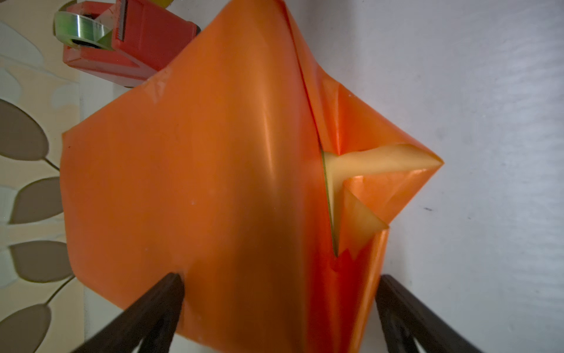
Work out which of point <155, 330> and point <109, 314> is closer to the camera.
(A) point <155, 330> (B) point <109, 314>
A
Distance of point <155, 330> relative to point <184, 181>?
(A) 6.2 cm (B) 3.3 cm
A
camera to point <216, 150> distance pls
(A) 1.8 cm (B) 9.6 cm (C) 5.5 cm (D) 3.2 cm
B
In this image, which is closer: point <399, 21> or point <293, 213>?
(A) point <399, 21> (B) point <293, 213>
B
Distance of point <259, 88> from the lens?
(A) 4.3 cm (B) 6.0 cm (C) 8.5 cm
C
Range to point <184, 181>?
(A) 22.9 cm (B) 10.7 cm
B
